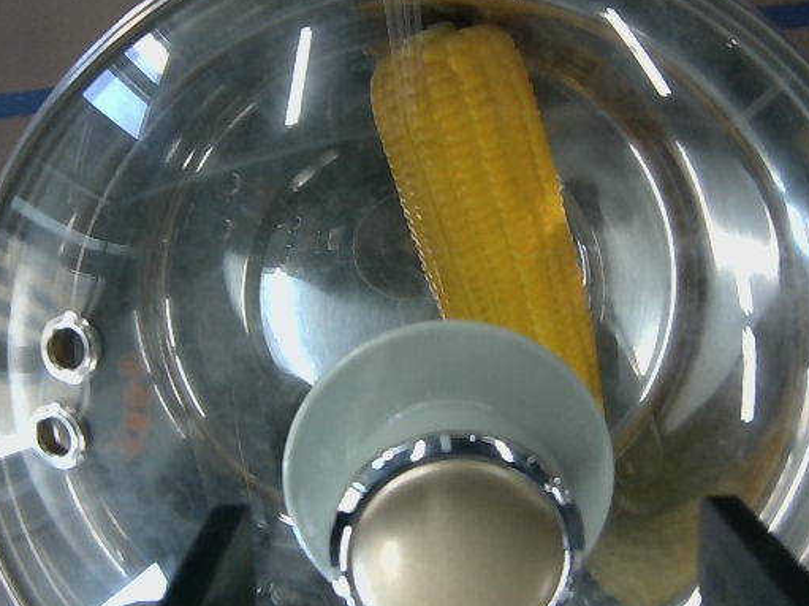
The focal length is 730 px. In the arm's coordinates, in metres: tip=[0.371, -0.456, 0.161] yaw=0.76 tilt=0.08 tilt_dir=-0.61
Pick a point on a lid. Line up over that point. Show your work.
Lid: pixel (195, 239)
Where the gripper would land: (470, 513)
Gap right in the image ≈ -0.085 m
Gap up in the image ≈ 0.045 m
Image right, in the arm's axes = (cos(yaw), sin(yaw)) = (cos(0.76), sin(0.76)) = (0.725, 0.689)
Image up, in the arm's axes = (-sin(yaw), cos(yaw)) = (-0.689, 0.725)
Move = gap right × image right + gap up × image up = -0.085 × (0.725, 0.689) + 0.045 × (-0.689, 0.725) = (-0.093, -0.026) m
Target = tip + move = (0.371, -0.456) + (-0.093, -0.026) = (0.278, -0.482) m
Length of the move = √((-0.093)² + (-0.026)²) = 0.097 m
Already lined up (within 0.02 m)? 0.097 ≥ 0.02, so no
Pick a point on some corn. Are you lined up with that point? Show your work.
Corn: pixel (455, 108)
Where the gripper would land: (470, 513)
Gap right in the image ≈ 0.001 m
Gap up in the image ≈ 0.087 m
Image right, in the arm's axes = (cos(yaw), sin(yaw)) = (cos(0.76), sin(0.76)) = (0.725, 0.689)
Image up, in the arm's axes = (-sin(yaw), cos(yaw)) = (-0.689, 0.725)
Move = gap right × image right + gap up × image up = 0.001 × (0.725, 0.689) + 0.087 × (-0.689, 0.725) = (-0.059, 0.064) m
Target = tip + move = (0.371, -0.456) + (-0.059, 0.064) = (0.312, -0.392) m
Length of the move = √((-0.059)² + 0.064²) = 0.087 m
Lined up (within 0.02 m)? 0.087 ≥ 0.02, so no
